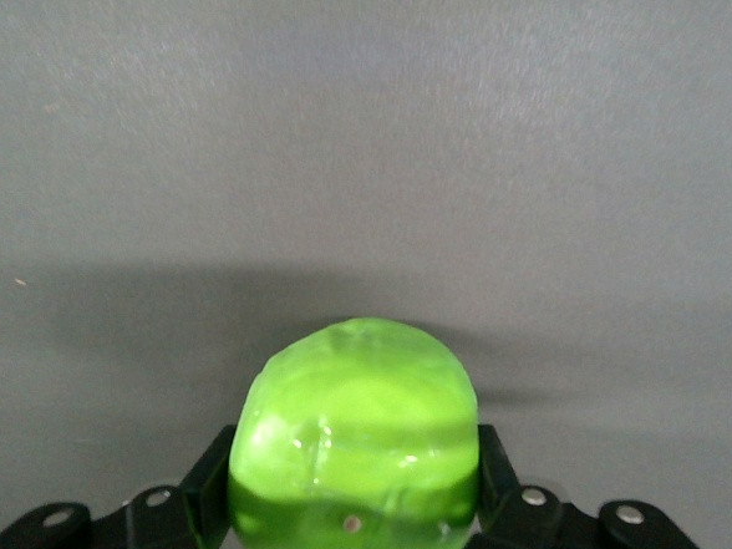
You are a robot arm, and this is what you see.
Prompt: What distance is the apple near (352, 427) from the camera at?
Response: 4.7 inches

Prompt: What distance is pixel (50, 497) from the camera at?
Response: 7.5 inches

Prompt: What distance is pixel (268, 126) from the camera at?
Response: 6.5 inches

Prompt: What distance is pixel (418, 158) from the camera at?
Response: 6.5 inches

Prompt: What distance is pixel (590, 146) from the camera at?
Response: 6.5 inches

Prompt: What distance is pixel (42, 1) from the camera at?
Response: 6.3 inches

